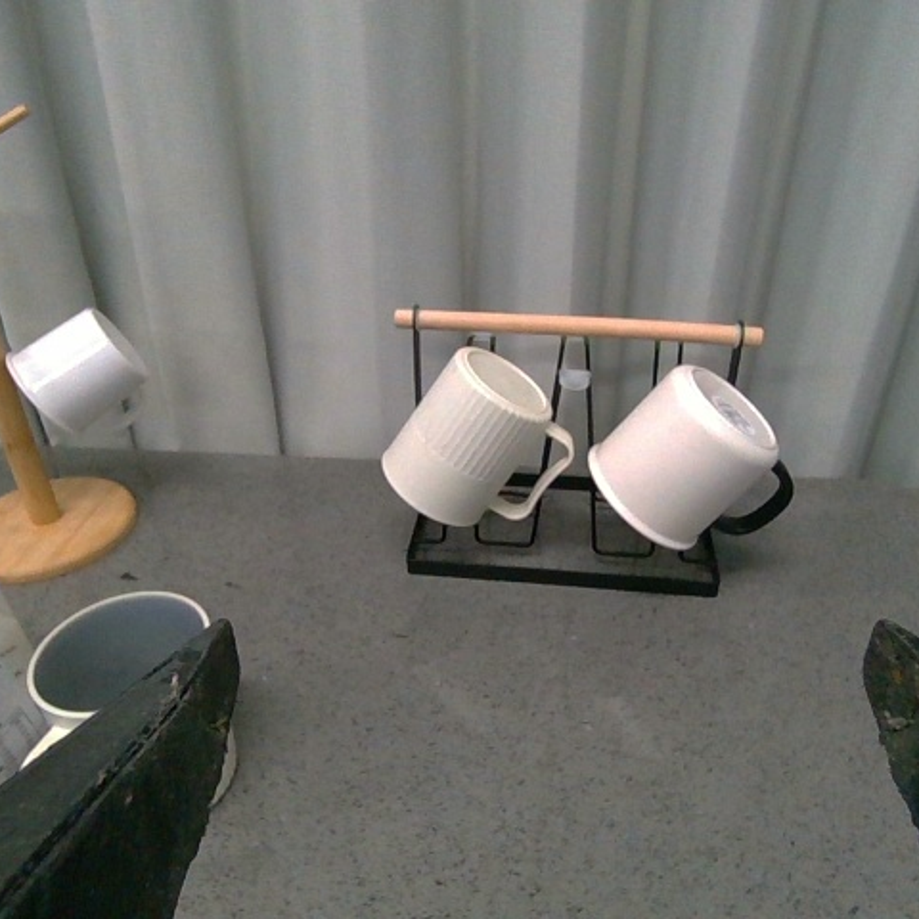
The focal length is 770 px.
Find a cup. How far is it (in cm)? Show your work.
Pixel: (479, 422)
Edges: (432, 519), (532, 381)
Size in pixels = √((532 - 432)² + (519 - 381)²) = 170 px
True size ≈ 11.3 cm
Depth = focal length × true size / size in pixels = 770 × 11.3 / 170 = 51.2 cm
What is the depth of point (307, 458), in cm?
70.7
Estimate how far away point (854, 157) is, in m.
0.57
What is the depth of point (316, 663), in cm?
48.3
